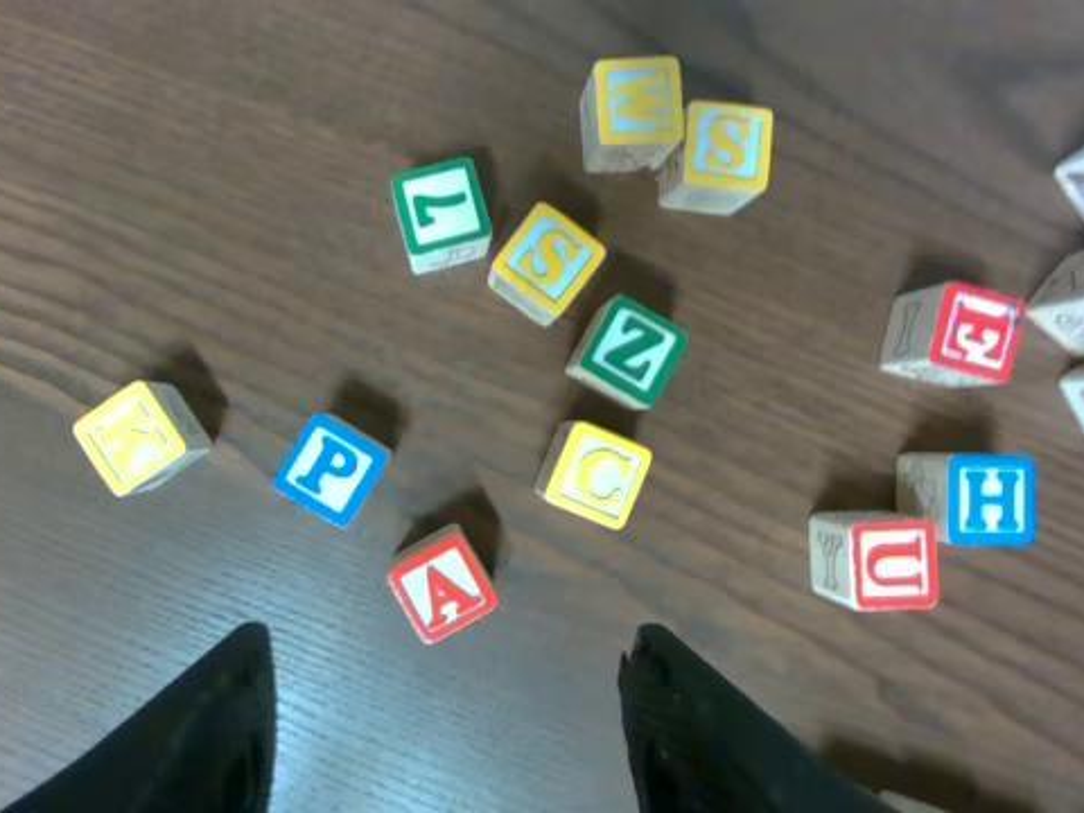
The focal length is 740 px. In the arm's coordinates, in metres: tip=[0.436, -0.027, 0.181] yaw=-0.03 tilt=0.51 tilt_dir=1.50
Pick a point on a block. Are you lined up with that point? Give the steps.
Block: at (448, 586)
Spot straight below the gripper: (426, 521)
Error right in the image ≈ 0.008 m
Error up in the image ≈ -0.019 m
Image right, in the arm's axes = (cos(yaw), sin(yaw)) = (cos(-0.03), sin(-0.03)) = (1.000, -0.030)
Image up, in the arm's axes = (-sin(yaw), cos(yaw)) = (0.030, 1.000)
Move = error right × image right + error up × image up = 0.008 × (1.000, -0.030) + (-0.019) × (0.030, 1.000) = (0.007, -0.019) m
Target = tip + move = (0.436, -0.027) + (0.007, -0.019) = (0.443, -0.046) m
Distance to move = √(0.007² + (-0.019)²) = 0.02025 m
Lined up (within 0.02 m)? 0.02025 ≥ 0.02, so no
